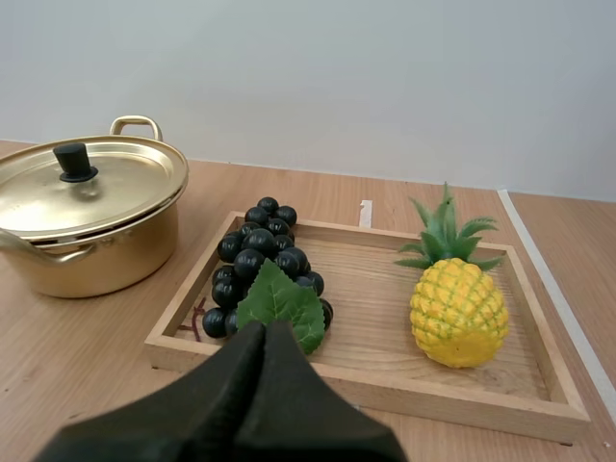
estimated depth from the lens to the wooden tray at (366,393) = 8.7 inches.
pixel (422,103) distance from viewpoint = 16.5 inches.
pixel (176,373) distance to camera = 9.6 inches.
